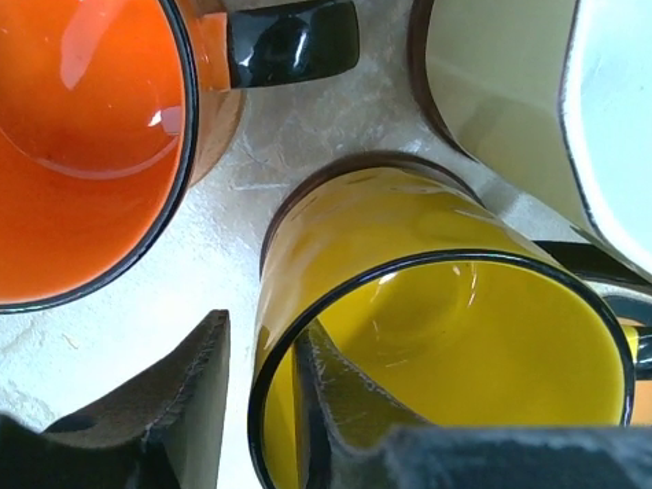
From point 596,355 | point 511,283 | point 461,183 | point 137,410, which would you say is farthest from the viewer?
point 461,183

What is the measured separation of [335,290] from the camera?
0.11 metres

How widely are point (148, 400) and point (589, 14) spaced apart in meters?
0.08

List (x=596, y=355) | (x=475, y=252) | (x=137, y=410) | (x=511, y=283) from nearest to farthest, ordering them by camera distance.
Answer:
(x=137, y=410), (x=475, y=252), (x=596, y=355), (x=511, y=283)

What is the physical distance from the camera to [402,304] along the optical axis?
0.20m

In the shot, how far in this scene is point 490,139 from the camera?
0.377ft

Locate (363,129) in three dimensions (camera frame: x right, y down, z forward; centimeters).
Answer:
(1.3, -4.1, 19.0)

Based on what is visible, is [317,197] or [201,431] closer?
[201,431]

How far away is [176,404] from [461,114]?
3.74 inches

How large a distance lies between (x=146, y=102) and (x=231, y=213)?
0.05 meters

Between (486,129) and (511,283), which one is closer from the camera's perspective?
(486,129)

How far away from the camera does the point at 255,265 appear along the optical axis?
0.674 feet

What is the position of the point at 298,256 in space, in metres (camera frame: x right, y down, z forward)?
(-0.007, 0.003, 0.139)

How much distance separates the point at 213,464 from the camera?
4.44 inches

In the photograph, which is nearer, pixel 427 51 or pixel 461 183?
pixel 427 51

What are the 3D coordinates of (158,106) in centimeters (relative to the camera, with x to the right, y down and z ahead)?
(-5.5, -4.5, 17.0)

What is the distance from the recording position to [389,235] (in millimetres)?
119

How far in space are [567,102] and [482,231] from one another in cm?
4.9

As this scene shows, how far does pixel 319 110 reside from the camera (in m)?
0.19

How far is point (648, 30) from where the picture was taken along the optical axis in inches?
6.28

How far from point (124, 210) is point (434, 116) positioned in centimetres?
10.8

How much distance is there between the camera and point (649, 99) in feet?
0.52

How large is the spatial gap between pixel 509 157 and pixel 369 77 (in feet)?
0.30
